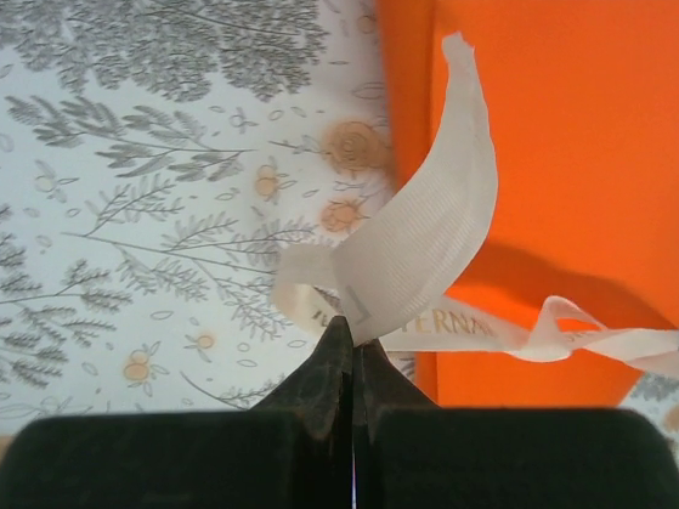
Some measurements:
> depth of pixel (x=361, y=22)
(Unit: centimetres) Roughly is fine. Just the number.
25
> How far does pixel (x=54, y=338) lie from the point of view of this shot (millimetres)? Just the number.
259
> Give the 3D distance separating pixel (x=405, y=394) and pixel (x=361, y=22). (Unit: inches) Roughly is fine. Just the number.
8
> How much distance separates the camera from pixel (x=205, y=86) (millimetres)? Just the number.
239
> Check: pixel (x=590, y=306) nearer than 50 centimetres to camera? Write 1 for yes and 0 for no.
1
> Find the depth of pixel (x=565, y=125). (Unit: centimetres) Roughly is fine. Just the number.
26
